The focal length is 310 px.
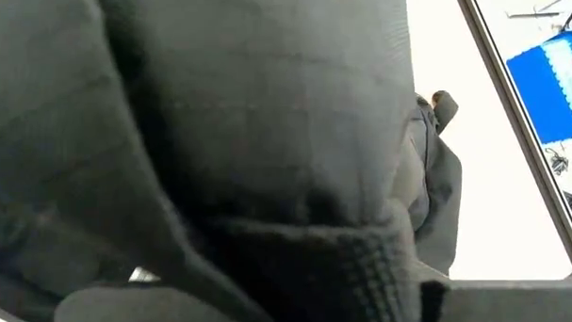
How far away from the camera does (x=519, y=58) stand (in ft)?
4.22

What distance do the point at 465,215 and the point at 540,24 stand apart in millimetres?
2702

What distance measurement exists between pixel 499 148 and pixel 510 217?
0.353 feet

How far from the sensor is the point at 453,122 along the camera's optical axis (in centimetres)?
45.2

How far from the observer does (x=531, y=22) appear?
88.26 inches

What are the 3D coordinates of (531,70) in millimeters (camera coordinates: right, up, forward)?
(1014, 375, 1258)

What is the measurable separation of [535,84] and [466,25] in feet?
3.39

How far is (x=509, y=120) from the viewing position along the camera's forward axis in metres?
0.50

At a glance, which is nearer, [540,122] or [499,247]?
[499,247]

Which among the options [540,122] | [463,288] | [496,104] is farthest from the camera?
[540,122]

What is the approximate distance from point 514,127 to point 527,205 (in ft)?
0.42

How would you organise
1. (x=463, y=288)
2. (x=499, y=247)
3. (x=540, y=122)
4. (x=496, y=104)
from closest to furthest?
(x=463, y=288)
(x=499, y=247)
(x=496, y=104)
(x=540, y=122)

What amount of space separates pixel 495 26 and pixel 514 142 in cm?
208.0

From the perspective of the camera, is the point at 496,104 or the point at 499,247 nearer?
the point at 499,247

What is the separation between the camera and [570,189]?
6.320ft

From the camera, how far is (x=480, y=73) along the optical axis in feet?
1.64

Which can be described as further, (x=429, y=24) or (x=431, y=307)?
(x=429, y=24)

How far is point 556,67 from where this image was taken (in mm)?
1197

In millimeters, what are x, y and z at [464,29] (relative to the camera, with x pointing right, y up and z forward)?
(300, 221, 512)

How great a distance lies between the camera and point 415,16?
1.557ft

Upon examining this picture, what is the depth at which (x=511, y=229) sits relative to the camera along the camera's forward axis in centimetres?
44.8

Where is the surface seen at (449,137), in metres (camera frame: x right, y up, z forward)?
(0.236, 0.033, 0.442)

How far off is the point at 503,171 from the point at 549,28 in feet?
8.78
